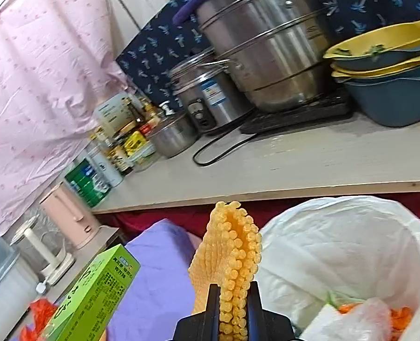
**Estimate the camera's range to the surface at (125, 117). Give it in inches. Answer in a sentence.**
Seen from the camera, the surface at (125, 117) lies at a depth of 54.7 inches.

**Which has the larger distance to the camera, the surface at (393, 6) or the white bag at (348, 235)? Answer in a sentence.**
Of the two, the surface at (393, 6) and the white bag at (348, 235), the farther is the surface at (393, 6).

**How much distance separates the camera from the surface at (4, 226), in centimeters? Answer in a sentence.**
Seen from the camera, the surface at (4, 226) lies at a depth of 94.7 centimeters.

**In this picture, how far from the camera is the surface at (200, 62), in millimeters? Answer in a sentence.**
The surface at (200, 62) lies at roughly 831 millimeters from the camera.

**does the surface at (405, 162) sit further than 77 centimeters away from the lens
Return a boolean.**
False

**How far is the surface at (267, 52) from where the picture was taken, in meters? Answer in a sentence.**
The surface at (267, 52) has a depth from the camera of 0.542 meters.

